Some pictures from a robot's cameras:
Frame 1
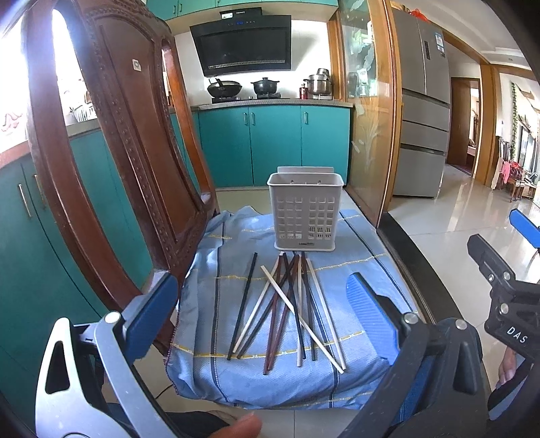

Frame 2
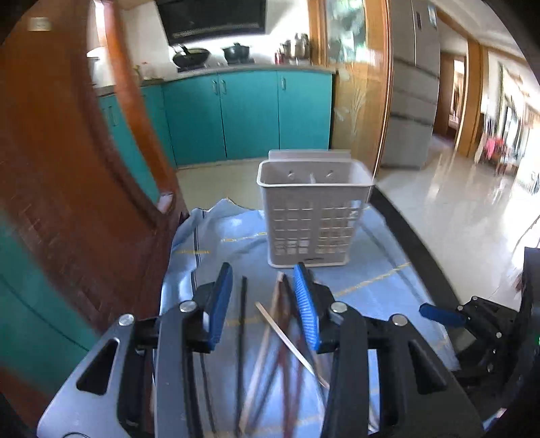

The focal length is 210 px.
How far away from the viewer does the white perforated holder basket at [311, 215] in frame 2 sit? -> 25.7 centimetres
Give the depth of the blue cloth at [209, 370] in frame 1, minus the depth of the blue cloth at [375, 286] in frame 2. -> -6.5 centimetres
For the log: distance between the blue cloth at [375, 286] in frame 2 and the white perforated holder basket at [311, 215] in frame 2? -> 16.6 centimetres
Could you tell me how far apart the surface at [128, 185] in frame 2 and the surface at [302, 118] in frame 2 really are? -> 148.5 centimetres
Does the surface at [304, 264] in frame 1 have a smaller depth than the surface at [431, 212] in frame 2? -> yes
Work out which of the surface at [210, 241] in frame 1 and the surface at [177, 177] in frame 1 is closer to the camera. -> the surface at [177, 177] in frame 1
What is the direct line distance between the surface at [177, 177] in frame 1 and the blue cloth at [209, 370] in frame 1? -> 32.0 centimetres
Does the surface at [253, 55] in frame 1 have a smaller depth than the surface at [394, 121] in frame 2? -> no
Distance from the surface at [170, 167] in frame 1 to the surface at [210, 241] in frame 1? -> 20.8 centimetres
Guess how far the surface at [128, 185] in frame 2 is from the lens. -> 21.9 centimetres
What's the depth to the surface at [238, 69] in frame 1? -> 164.3 centimetres
